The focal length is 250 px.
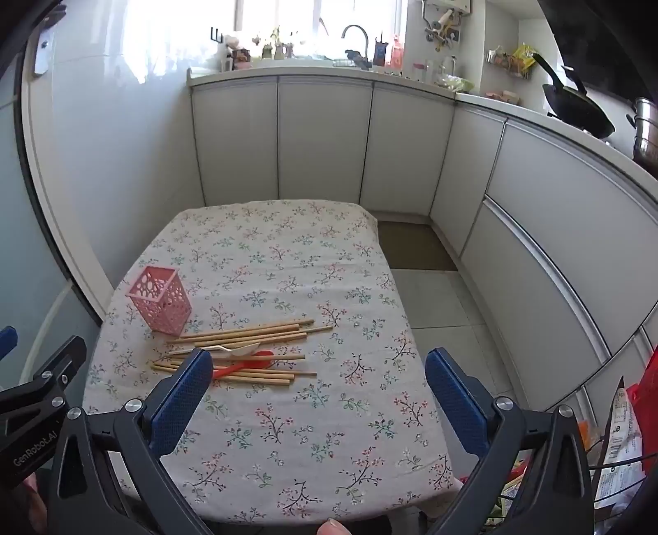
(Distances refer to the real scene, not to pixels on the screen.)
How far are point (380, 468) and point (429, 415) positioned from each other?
110 millimetres

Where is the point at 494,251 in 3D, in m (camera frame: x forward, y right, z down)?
(0.754, 0.624, -0.095)

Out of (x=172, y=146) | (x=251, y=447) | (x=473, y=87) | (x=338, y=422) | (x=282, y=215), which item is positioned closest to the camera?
(x=251, y=447)

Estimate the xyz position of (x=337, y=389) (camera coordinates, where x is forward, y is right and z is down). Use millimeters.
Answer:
(350, 24, 165)

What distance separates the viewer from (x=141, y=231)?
68.3cm

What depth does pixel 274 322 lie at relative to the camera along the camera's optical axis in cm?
43.4

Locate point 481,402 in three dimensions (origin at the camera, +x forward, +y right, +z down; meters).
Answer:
(0.067, 0.056, 0.044)

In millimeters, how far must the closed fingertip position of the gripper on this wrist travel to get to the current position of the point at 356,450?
251

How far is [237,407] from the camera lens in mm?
315

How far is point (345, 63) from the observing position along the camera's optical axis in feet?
3.376

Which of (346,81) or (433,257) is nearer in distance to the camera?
(346,81)

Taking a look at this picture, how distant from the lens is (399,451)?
27.6cm

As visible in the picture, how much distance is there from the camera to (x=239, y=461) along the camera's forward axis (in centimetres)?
25.6

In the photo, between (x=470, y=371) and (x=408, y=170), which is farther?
(x=408, y=170)

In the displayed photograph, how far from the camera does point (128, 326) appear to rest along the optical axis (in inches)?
15.09

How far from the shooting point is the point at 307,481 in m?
0.245

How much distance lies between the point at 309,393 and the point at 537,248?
28.50 inches

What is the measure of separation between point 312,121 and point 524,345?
3.853ft

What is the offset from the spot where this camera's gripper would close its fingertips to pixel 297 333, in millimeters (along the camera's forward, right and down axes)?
(287, -42, 57)

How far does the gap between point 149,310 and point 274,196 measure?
3.165ft

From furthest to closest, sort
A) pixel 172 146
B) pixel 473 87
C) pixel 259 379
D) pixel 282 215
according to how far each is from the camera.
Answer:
pixel 473 87 → pixel 172 146 → pixel 282 215 → pixel 259 379

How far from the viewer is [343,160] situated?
107.5cm

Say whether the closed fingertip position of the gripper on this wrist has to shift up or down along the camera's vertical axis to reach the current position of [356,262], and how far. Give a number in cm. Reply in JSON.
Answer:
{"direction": "up", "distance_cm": 7.2}

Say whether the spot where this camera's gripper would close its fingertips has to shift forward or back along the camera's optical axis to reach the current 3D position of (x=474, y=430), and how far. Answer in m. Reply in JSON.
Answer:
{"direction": "back", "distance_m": 0.066}

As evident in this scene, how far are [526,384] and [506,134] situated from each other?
2.716ft

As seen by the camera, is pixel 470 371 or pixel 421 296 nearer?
pixel 470 371

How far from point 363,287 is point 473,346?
1.917ft
